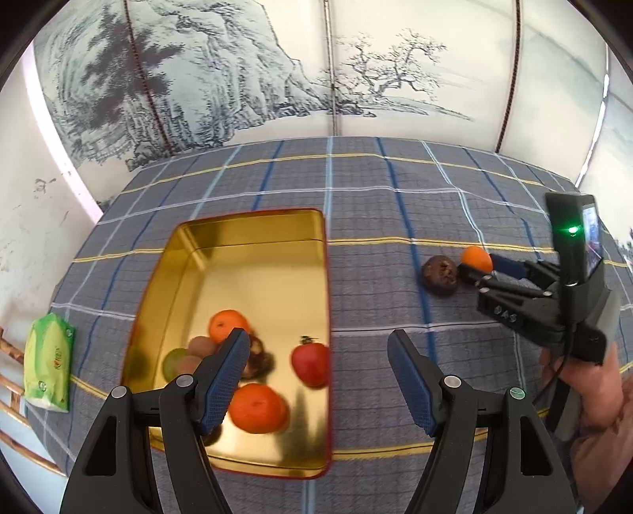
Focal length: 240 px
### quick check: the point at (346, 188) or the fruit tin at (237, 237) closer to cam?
The fruit tin at (237, 237), it seems.

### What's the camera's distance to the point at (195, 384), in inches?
The depth is 2.7in.

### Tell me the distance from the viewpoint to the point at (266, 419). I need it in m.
I'd estimate 0.144m.

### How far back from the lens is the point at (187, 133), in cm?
Depth: 54.6cm.

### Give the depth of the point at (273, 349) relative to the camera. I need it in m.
Maybe 0.207m.

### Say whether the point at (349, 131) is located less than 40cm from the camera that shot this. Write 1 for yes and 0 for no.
0

